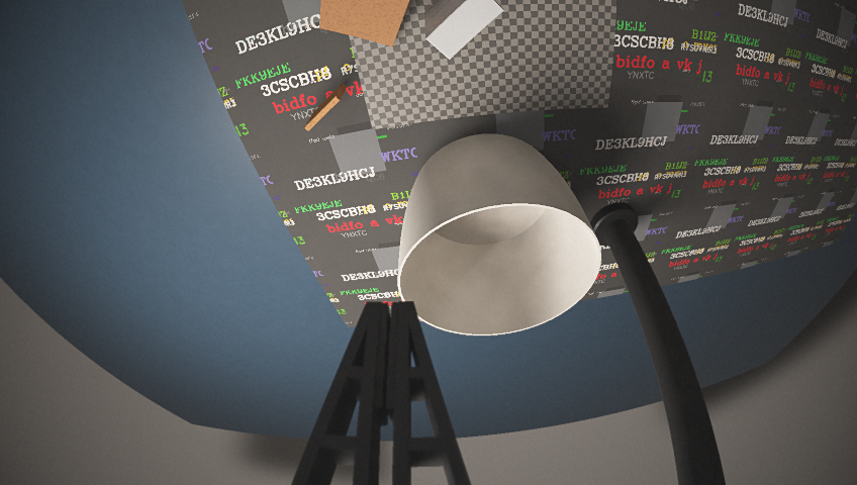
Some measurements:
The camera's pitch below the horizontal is 44°.
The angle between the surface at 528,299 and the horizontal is 88°.
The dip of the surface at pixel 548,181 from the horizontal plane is 88°.
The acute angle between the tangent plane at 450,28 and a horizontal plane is 0°.
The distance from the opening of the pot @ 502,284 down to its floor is 166 millimetres.
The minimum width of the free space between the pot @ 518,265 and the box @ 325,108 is 140 millimetres.
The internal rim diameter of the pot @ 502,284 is 244 millimetres.
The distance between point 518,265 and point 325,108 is 378 millimetres.
